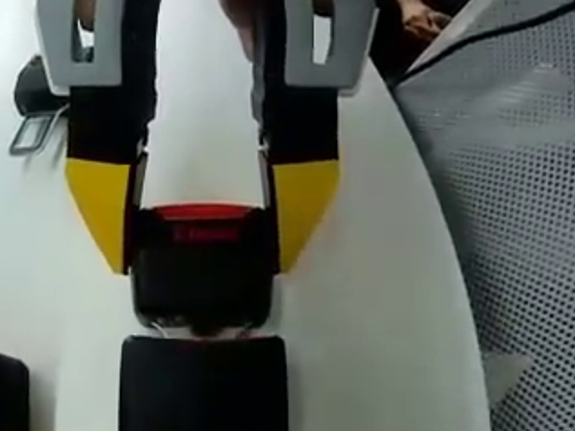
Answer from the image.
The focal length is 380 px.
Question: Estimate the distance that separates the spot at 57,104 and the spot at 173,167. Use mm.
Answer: 82mm

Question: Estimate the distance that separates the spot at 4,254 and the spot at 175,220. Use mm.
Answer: 83mm

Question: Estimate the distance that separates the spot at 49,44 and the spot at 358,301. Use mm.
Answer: 140mm

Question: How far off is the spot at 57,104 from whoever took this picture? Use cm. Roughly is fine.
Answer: 18cm

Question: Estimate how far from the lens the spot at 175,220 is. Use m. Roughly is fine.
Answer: 0.12m

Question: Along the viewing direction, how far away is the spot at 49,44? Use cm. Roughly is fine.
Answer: 8cm

